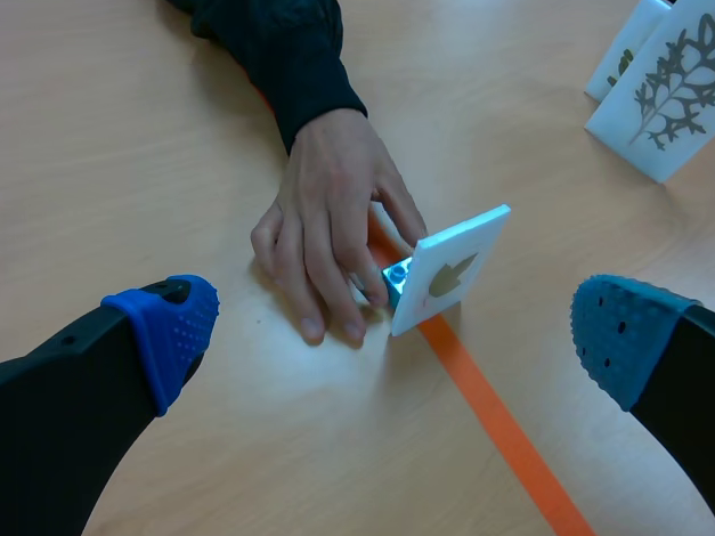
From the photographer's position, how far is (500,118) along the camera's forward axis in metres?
0.41

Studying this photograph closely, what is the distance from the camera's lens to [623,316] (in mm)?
90

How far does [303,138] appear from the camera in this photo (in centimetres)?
30.2

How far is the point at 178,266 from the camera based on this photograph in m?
0.29

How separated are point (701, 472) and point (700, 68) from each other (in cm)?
37.5

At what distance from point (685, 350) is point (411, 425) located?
20.0cm

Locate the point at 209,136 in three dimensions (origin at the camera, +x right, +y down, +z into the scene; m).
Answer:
(-0.117, -0.104, 0.355)

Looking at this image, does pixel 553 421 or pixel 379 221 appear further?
pixel 379 221

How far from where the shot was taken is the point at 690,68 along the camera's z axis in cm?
34.0

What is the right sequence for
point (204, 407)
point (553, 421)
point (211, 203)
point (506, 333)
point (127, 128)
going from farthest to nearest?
1. point (127, 128)
2. point (211, 203)
3. point (506, 333)
4. point (553, 421)
5. point (204, 407)

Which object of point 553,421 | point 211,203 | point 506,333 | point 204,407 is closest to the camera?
point 204,407

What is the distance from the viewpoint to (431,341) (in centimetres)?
28.9

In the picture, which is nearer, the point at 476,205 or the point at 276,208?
the point at 276,208

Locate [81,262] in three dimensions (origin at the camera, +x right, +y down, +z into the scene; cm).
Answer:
(-17.6, -0.3, 28.5)

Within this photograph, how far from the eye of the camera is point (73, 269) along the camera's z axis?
0.28 metres

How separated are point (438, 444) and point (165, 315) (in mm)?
208

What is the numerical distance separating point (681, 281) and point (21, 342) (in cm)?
45.5

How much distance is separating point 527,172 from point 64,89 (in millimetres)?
386

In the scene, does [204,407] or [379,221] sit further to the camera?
[379,221]

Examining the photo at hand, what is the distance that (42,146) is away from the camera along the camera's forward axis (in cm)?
32.9

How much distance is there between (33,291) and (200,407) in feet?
0.42

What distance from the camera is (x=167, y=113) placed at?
1.187ft

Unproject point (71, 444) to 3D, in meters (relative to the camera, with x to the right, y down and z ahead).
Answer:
(-0.045, 0.028, 0.070)
